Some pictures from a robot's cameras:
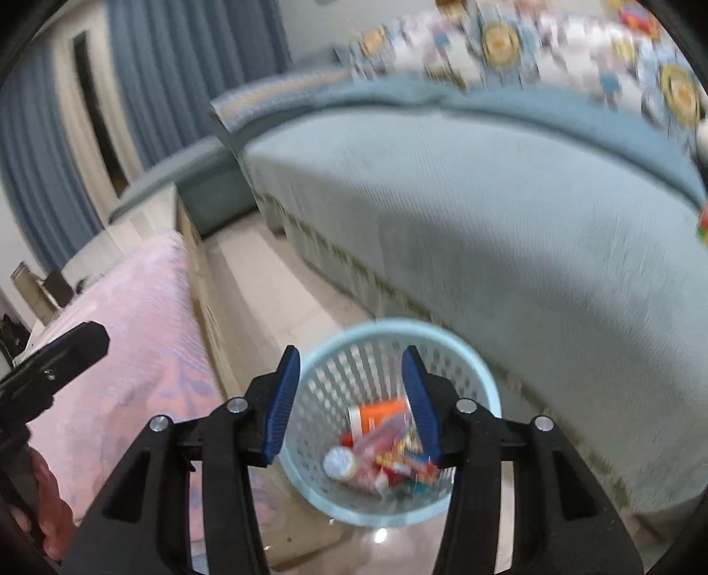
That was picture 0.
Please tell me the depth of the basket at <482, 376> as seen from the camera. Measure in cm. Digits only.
29.9
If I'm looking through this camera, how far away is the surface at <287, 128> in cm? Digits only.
84.7
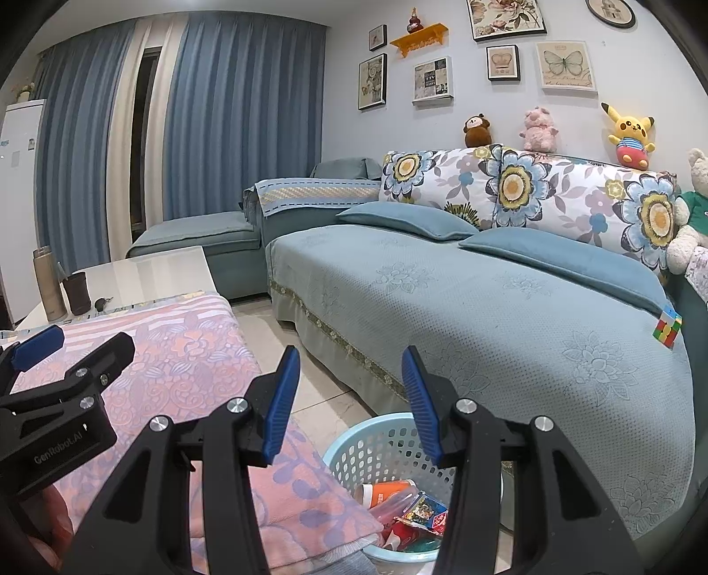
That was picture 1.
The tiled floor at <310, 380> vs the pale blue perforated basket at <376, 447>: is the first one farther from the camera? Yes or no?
yes
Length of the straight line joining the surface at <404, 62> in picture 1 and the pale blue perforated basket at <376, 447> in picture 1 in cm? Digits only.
205.7
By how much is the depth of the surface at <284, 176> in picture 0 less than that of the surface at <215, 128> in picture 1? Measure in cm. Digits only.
115.2
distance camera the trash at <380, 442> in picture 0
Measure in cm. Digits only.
37.9
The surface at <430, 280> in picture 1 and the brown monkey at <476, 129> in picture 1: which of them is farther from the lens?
brown monkey at <476, 129> in picture 1
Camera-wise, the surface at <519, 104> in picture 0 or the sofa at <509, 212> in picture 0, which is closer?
sofa at <509, 212> in picture 0
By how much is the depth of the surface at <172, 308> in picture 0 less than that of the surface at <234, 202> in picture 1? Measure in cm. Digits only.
187.0
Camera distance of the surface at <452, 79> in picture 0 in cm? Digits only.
64.4
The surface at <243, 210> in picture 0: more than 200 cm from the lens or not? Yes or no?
no
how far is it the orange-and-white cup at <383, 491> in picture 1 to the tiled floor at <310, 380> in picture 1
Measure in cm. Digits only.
51.9
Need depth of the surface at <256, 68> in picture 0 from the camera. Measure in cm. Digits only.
161.2
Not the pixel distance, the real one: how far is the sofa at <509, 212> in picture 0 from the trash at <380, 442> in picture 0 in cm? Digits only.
37.2
